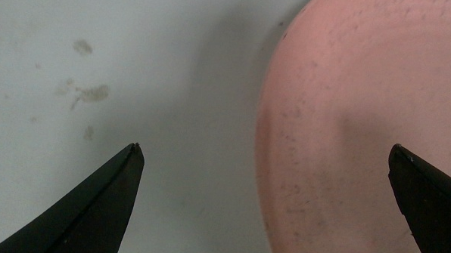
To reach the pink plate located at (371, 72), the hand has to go right.
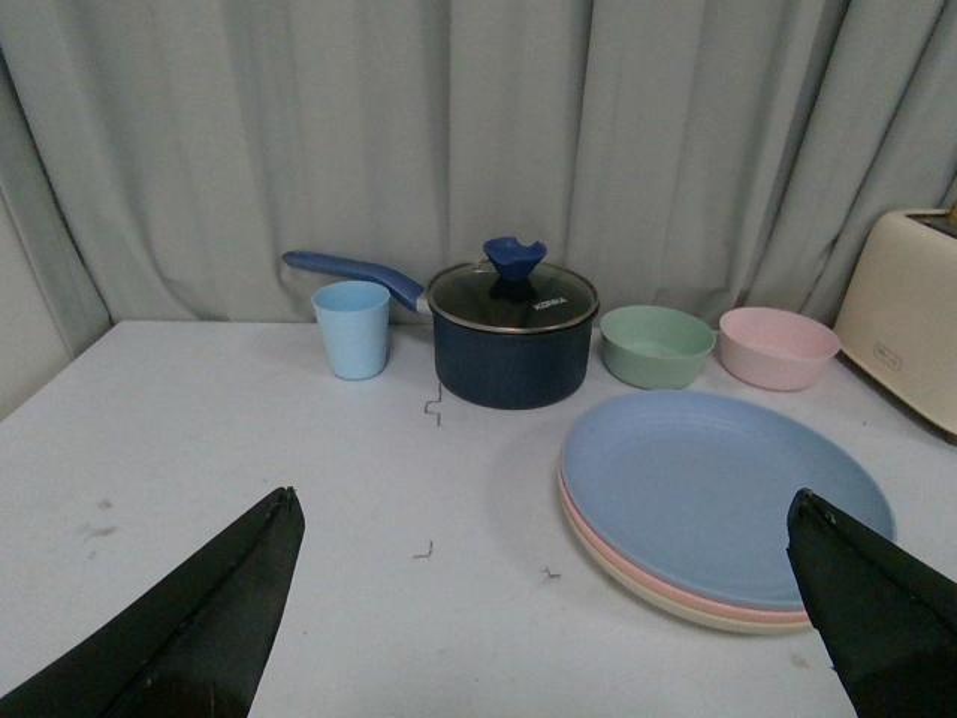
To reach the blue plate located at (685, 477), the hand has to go right.
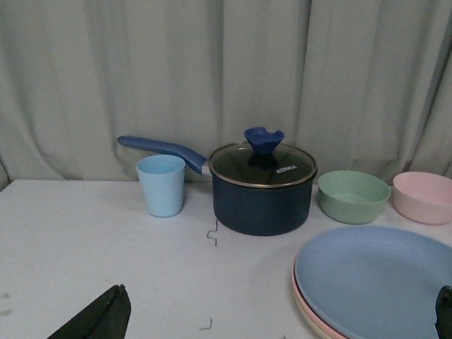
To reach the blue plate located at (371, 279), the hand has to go right.
